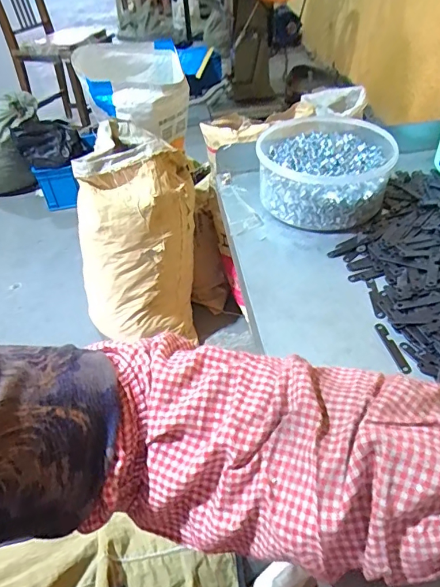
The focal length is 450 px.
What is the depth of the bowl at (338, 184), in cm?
51.9
